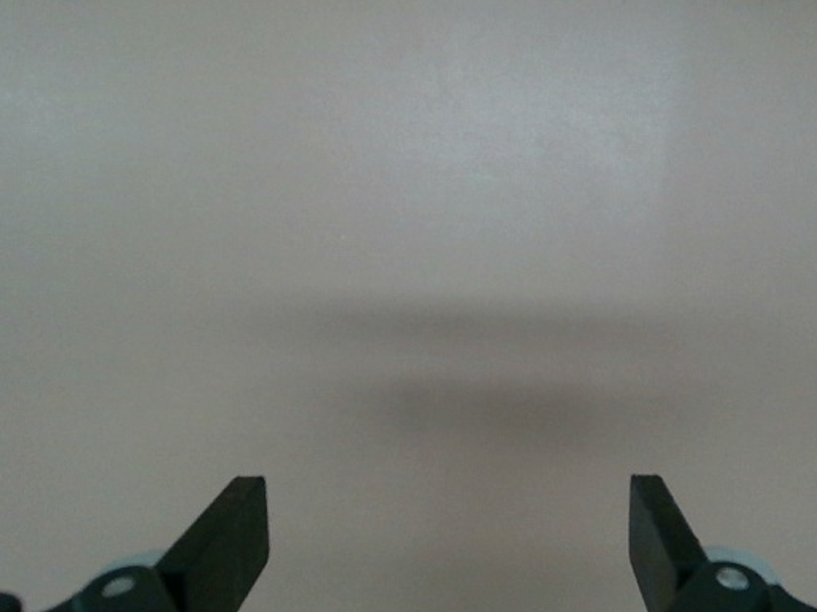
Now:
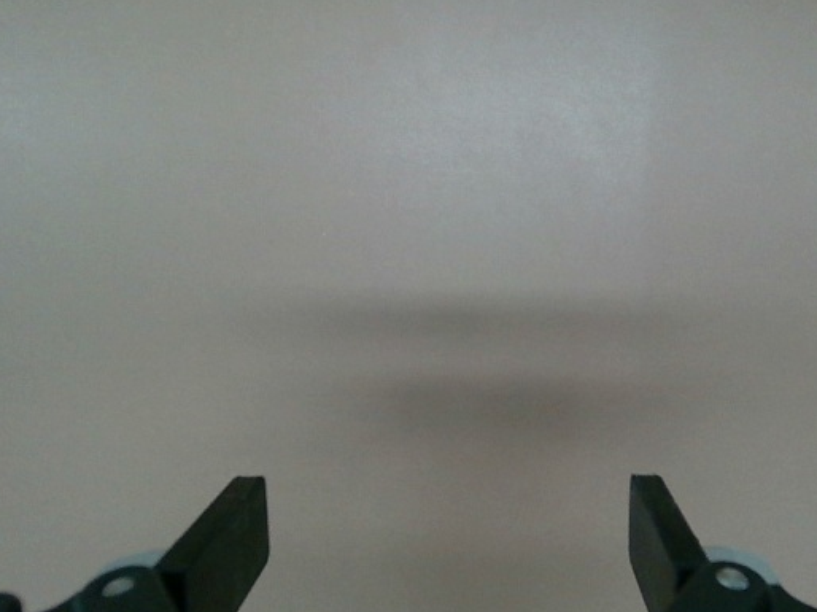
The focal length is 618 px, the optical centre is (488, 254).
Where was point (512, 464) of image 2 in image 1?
[524, 471]
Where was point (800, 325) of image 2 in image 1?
[814, 338]
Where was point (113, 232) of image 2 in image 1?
[132, 230]
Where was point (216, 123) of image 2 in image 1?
[238, 124]
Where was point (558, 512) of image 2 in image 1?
[569, 519]
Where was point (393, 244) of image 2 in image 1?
[411, 248]
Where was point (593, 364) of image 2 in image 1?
[607, 373]
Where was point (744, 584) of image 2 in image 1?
on the gripper
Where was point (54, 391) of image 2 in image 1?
[69, 387]
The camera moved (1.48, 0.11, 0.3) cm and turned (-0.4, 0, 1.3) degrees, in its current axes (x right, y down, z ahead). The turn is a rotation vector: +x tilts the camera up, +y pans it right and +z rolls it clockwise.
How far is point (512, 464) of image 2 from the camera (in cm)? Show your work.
In image 1: (524, 471)
Lens distortion: small
With the camera's turn undone = (524, 471) rotated by (0.4, 0, -1.3) degrees = (529, 465)
Shift in x = 529 − 512 = 17 px
Pixels from centre = 529 − 488 = 41 px
Depth = (focal length × move right − pixels from centre × move ahead) ÷ shift = (618 × 1.48 − 41 × 0.3) ÷ 17 = (914.64 − 12.3) ÷ 17 = 902.34 ÷ 17 = 53.1 cm
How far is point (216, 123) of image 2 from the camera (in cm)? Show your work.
In image 1: (238, 124)
Lens distortion: small
With the camera's turn undone = (238, 124) rotated by (0.4, 0, -1.3) degrees = (235, 125)
Shift in x = 235 − 216 = 19 px
Pixels from centre = 235 − 488 = -253 px
Depth = (focal length × move right − pixels from centre × move ahead) ÷ shift = (618 × 1.48 − (-253) × 0.3) ÷ 19 = (914.64 − (-75.9)) ÷ 19 = 990.54 ÷ 19 = 52.1 cm
